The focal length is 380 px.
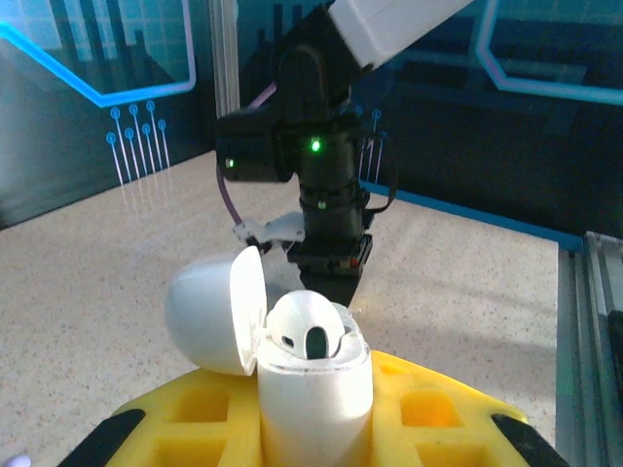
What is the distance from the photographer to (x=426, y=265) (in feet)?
1.677

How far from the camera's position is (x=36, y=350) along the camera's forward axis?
0.358 metres

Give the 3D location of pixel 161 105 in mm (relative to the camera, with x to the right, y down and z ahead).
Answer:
(-287, -243, 718)

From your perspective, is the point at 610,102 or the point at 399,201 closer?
the point at 610,102

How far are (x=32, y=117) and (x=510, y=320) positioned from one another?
688 millimetres

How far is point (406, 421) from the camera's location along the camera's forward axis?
2.69 inches

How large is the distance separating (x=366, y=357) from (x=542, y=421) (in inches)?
13.56

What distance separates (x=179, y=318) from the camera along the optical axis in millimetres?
63

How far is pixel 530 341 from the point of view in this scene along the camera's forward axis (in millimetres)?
397

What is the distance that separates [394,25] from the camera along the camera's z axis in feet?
0.848

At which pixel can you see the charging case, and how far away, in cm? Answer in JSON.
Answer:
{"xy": [313, 404], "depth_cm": 5.7}

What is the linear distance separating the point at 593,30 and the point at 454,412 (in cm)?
64.1

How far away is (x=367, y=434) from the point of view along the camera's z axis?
0.062m

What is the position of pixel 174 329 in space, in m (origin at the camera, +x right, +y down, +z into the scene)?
(-0.023, 0.016, 0.064)

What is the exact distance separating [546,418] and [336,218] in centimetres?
24.8

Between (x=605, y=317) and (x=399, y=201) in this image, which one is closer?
(x=605, y=317)

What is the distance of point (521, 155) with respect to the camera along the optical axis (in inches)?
23.95

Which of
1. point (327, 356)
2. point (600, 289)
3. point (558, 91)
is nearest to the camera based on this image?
point (327, 356)
